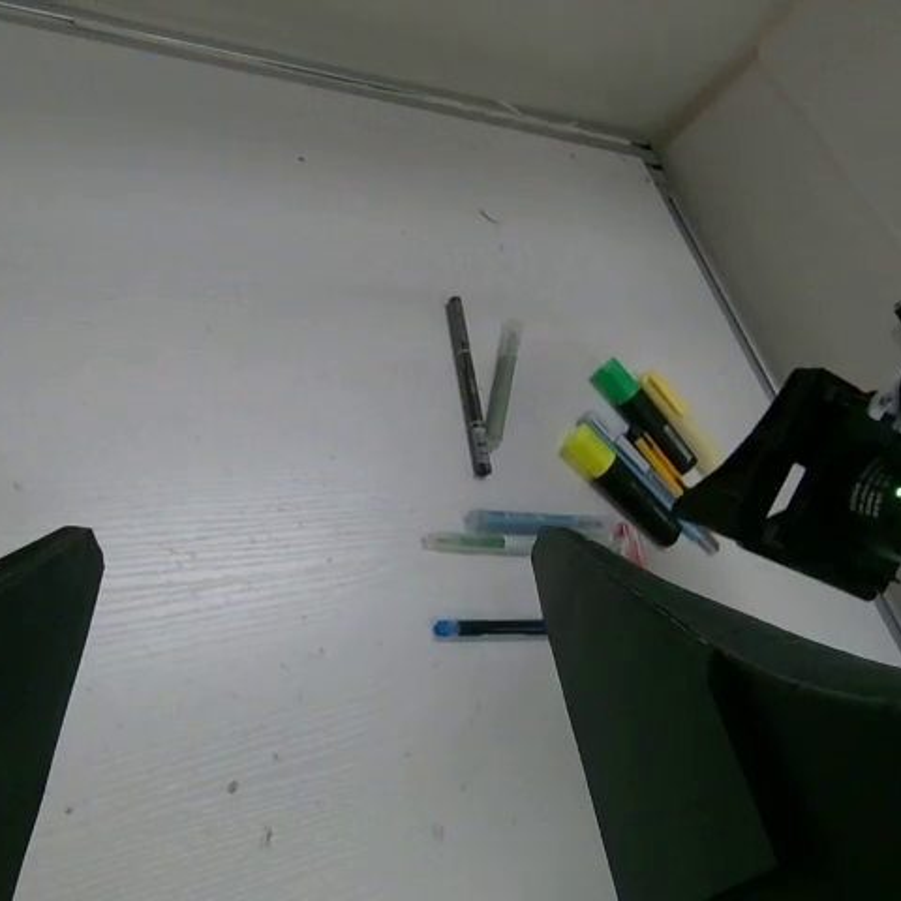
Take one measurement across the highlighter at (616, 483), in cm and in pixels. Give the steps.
Real size ≈ 10.6 cm
Opposite edges: (568, 435), (674, 541)
Apparent size = √((674 - 568)² + (541 - 435)²) = 150 px
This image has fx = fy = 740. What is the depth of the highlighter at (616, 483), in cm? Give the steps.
Depth = focal length × real size / apparent size = 740 × 10.6 / 150 = 52.3 cm
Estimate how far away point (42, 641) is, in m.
0.123
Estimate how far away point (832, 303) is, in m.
0.696
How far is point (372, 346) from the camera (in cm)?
48.7
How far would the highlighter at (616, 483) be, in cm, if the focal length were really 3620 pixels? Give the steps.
Depth = focal length × real size / apparent size = 3620 × 10.6 / 150 = 255.8 cm
